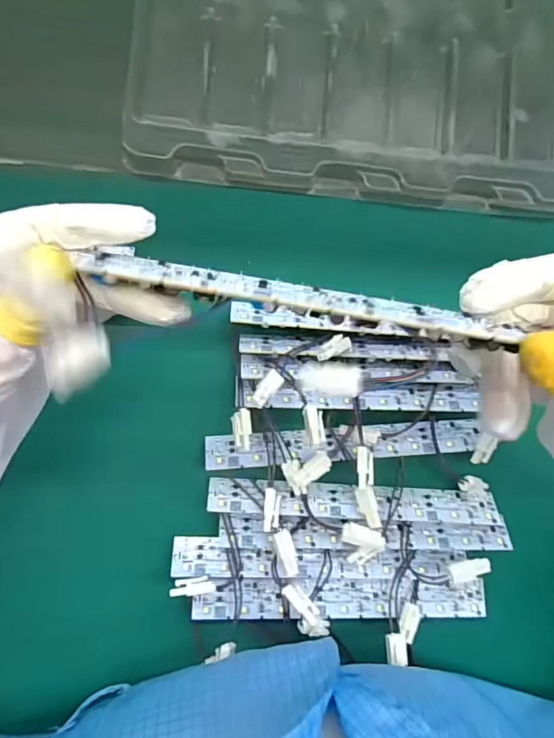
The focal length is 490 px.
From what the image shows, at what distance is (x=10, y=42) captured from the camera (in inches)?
15.69

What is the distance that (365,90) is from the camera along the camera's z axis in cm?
35.1

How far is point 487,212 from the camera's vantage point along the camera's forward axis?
352 mm

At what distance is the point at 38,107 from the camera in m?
0.424

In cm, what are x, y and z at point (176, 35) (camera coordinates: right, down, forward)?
(-7.0, -23.2, 33.9)

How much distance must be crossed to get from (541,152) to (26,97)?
0.418 meters

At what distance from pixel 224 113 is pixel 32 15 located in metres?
0.214

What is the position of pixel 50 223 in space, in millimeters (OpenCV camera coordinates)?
(-85, -54, 183)

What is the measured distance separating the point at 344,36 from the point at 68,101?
25.3cm

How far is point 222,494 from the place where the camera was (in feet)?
1.029

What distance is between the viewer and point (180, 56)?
0.338m

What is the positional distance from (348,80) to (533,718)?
43.5 cm

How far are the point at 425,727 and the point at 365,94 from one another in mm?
379

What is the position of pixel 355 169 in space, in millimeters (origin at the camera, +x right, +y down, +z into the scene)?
(53, -135, 329)

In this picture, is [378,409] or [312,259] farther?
[312,259]

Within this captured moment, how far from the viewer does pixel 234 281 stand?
0.193 meters

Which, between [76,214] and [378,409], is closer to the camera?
[76,214]

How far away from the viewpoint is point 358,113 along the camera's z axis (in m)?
0.348

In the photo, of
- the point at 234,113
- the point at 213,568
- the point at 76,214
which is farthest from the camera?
the point at 234,113

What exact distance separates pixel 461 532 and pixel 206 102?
34.1cm

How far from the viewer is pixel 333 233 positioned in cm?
36.0

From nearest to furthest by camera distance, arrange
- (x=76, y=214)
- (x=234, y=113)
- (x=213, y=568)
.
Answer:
(x=76, y=214) < (x=213, y=568) < (x=234, y=113)

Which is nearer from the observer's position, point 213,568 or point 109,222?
point 109,222
